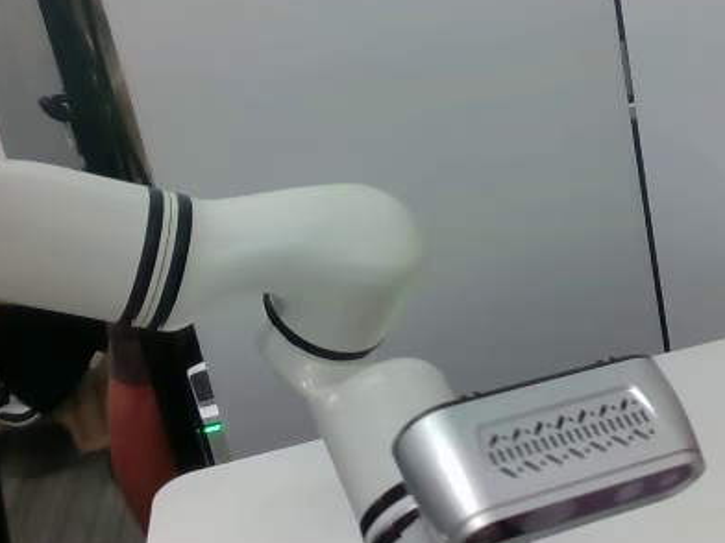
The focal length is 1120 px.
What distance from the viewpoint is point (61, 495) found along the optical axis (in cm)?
267.0

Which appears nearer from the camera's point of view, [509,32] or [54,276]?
[54,276]

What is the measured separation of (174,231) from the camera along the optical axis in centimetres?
49.2

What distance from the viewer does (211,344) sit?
95.9cm

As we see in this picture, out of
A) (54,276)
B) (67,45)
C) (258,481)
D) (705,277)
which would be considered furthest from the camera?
(67,45)

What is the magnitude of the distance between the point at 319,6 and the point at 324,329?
0.413 m

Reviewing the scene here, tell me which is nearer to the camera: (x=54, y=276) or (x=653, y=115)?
(x=54, y=276)

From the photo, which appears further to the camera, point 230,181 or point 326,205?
point 230,181

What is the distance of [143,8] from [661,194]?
44.8 cm

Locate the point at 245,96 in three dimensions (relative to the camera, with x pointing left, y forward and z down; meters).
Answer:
(0.093, 0.888, -0.139)

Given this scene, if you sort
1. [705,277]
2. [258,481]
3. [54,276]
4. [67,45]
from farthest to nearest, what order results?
1. [67,45]
2. [705,277]
3. [258,481]
4. [54,276]

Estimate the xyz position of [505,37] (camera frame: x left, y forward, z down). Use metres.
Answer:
(-0.114, 0.880, -0.186)

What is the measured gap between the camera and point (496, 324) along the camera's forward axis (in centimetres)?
97.5

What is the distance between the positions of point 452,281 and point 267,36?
0.856 feet

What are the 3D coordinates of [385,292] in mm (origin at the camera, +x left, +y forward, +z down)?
(-11, 514, 10)

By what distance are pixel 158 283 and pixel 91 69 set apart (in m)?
0.742

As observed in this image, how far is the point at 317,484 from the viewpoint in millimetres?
774

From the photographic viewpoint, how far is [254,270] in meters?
0.505

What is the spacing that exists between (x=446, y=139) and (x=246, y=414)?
0.295m

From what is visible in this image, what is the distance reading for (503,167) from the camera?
92.4 cm

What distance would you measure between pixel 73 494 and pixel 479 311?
1927 mm

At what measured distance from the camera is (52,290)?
1.574 ft

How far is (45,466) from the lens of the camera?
2832mm
